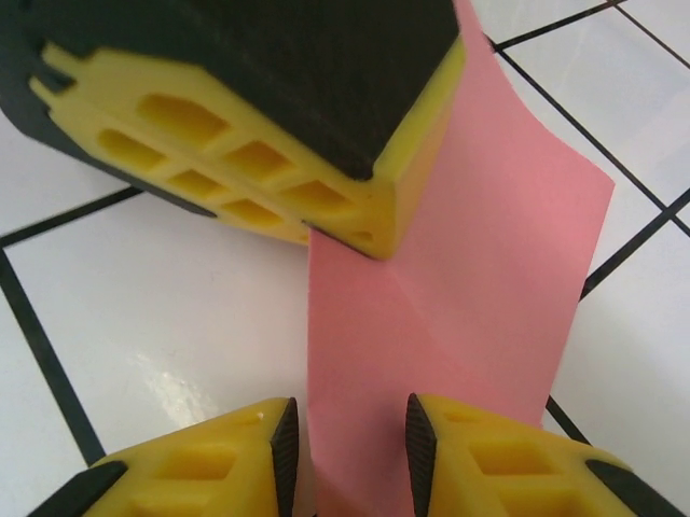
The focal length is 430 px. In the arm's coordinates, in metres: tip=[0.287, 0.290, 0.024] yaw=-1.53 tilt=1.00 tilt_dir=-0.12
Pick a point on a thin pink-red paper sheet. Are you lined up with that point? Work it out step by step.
Thin pink-red paper sheet: pixel (464, 318)
Where the gripper would land if lowered straight down: (348, 423)
Gap right in the image ≈ 0.034 m
Gap up in the image ≈ 0.029 m
Image right, in the arm's axes = (cos(yaw), sin(yaw)) = (cos(-1.53), sin(-1.53)) = (0.041, -0.999)
Image up, in the arm's axes = (-sin(yaw), cos(yaw)) = (0.999, 0.041)
Move = gap right × image right + gap up × image up = 0.034 × (0.041, -0.999) + 0.029 × (0.999, 0.041) = (0.030, -0.033) m
New position = tip + move = (0.287, 0.290) + (0.030, -0.033) = (0.317, 0.257) m
Distance to move = √(0.030² + (-0.033)²) = 0.045 m
Lined up (within 0.02 m)? 0.045 ≥ 0.02, so no
